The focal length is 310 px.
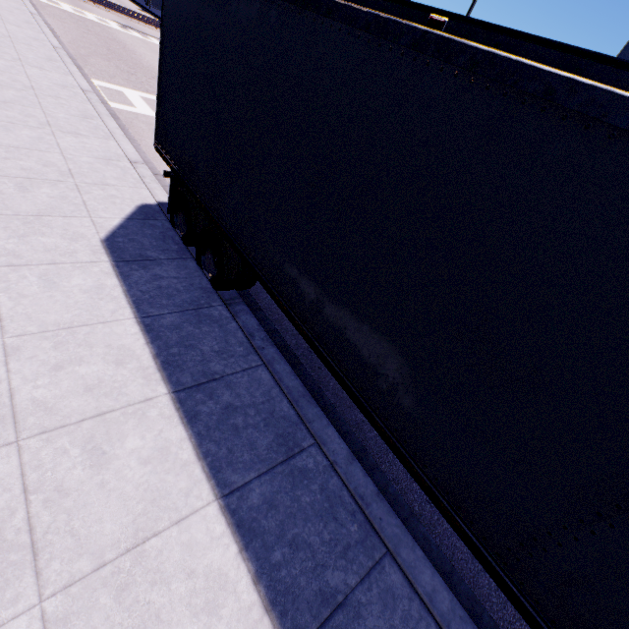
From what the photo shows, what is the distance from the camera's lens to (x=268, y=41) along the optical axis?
10.5 ft

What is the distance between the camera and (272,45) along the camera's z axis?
3.17 meters

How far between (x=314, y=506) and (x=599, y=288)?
299 cm

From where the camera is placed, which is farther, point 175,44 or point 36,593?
point 175,44

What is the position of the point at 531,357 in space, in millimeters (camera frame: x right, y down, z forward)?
(1338, 264, 1941)

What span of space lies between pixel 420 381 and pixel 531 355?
0.83 m

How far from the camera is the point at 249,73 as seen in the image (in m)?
3.52

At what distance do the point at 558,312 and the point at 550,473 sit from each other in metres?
1.02

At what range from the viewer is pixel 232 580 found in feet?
8.34

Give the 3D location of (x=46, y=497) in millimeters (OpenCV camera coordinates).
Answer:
(-2129, 1457, 2500)

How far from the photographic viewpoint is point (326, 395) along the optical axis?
459 centimetres

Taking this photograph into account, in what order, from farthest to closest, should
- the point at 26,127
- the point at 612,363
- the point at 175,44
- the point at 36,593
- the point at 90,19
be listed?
the point at 90,19 → the point at 26,127 → the point at 175,44 → the point at 36,593 → the point at 612,363

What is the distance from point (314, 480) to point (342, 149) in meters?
3.29

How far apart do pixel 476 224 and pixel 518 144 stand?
0.47 meters

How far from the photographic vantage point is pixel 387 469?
13.5 feet

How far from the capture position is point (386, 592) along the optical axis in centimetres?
287

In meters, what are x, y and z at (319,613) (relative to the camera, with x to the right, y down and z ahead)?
(0.04, 2.46, 2.59)

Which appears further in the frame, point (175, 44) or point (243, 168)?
point (175, 44)

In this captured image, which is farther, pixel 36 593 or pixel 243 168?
pixel 243 168

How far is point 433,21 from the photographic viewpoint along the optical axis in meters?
2.04

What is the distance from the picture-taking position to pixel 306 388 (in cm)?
425

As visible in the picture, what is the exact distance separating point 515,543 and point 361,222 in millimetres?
2649

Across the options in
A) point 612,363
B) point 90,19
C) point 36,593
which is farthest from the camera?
point 90,19
